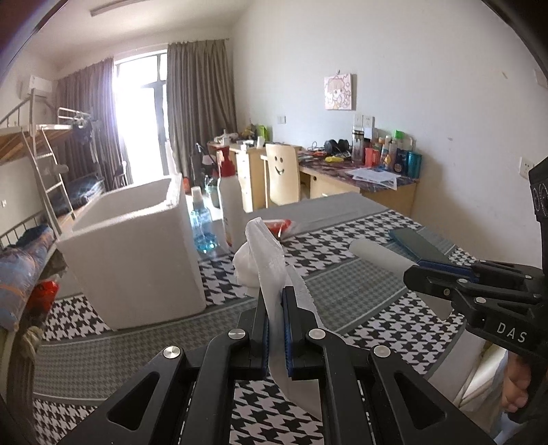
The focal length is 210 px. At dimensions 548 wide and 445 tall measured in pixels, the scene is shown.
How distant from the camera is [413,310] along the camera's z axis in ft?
0.840

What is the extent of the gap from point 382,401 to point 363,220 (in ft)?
1.688

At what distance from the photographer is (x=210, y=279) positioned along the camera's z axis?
1.107ft

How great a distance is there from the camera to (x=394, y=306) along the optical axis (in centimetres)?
26.8

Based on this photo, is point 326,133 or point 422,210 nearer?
point 422,210

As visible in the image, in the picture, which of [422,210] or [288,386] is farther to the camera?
[422,210]

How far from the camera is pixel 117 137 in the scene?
2.434 meters

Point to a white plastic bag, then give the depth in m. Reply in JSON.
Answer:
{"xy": [264, 260], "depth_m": 0.106}

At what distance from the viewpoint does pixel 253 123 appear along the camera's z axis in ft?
8.933

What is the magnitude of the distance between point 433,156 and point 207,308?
125.7 cm

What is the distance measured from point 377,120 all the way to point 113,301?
5.001 ft

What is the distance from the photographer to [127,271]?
0.198m

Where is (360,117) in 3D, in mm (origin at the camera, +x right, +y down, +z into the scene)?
(591, -849, 1214)

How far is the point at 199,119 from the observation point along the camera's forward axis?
9.930ft

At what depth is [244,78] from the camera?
8.334 ft

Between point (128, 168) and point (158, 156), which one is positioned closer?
point (128, 168)

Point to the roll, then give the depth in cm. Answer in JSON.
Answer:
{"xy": [380, 255], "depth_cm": 16.2}

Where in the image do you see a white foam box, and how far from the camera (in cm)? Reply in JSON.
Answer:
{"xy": [137, 246], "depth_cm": 19.2}

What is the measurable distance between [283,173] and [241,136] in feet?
6.129

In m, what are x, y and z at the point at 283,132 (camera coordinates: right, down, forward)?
(0.090, -1.174, 2.139)
